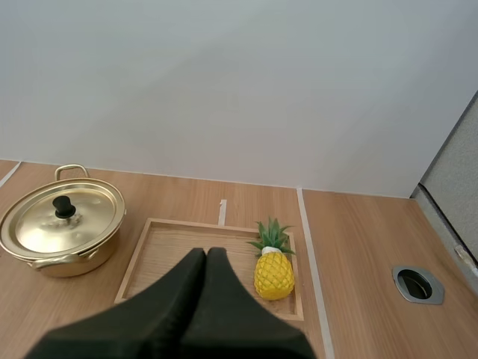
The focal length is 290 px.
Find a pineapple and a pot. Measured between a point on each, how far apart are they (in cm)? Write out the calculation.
Pineapple: at (272, 273), depth ≈ 40.1 cm
Pot: at (60, 228), depth ≈ 41.1 cm
Gap in the image plane ≈ 30.8 cm
Depth gap = 41.1 − 40.1 = 1.0 cm
Total distance = √(gap in the image plane² + depth gap²) = √(30.8² + 1.0²) = 30.8 cm
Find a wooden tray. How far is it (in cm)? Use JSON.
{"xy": [166, 241], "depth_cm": 49.4}
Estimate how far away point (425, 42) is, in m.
0.45
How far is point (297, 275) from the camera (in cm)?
44.8
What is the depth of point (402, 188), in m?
0.64
